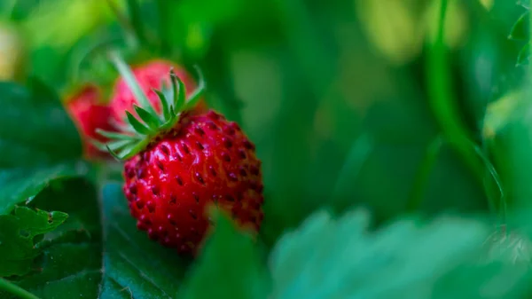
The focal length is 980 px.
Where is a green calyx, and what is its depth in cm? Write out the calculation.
Pixel: (148, 113)
Edge pixels: (104, 150), (198, 67)
Size in the image = sqrt((198 - 104)^2 + (150 - 67)^2) = 125 px
Physical size: about 1.3 cm
Distance = focal length * physical size / size in the image = 980 * 1.3 / 125 = 10.2 cm
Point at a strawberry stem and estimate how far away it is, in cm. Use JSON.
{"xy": [130, 80], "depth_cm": 11.0}
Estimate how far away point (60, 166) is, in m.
0.115
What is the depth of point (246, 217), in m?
0.100
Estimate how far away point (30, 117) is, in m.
0.116
